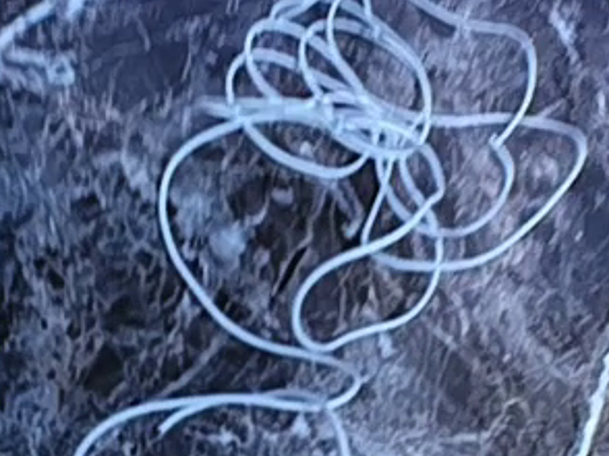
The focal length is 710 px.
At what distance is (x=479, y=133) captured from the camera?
25.1 centimetres

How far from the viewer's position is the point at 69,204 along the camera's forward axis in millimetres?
176

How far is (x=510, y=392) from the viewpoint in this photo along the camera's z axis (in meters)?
0.214

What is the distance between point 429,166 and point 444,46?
57mm

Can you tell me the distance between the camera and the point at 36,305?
0.532 feet

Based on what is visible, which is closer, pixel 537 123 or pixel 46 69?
pixel 46 69

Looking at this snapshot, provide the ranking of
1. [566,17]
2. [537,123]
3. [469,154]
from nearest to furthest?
[469,154] → [537,123] → [566,17]

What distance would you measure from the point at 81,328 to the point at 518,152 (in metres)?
0.170

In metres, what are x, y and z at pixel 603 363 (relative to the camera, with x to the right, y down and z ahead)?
(0.109, 0.045, 0.238)

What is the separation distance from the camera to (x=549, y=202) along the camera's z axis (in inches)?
10.00

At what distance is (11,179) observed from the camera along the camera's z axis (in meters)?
0.172

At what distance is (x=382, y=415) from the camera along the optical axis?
19.1 centimetres

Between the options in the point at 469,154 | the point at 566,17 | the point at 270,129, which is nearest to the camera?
the point at 270,129

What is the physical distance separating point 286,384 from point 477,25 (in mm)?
171

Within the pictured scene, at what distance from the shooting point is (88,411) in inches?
6.22

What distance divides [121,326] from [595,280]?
0.174 m

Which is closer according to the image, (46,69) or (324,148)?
(46,69)

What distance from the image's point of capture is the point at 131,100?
0.641 ft

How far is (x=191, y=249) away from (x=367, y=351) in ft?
0.186

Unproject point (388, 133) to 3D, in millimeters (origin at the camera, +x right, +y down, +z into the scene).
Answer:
(28, -31, 231)

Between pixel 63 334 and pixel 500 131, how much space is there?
172mm

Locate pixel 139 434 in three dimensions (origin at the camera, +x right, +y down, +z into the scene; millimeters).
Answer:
(-39, 49, 161)

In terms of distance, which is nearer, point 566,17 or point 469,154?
point 469,154
